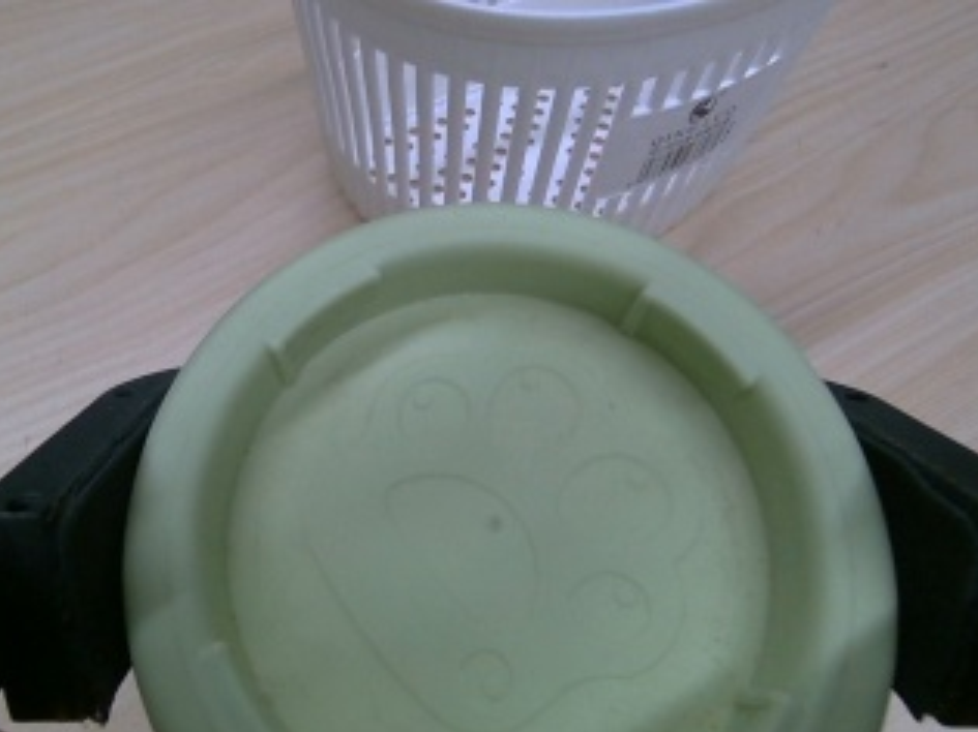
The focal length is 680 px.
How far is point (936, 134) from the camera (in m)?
0.263
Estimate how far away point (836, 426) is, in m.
0.070
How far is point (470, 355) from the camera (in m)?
0.077
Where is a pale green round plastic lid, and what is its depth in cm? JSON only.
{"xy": [507, 519], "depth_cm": 7.1}
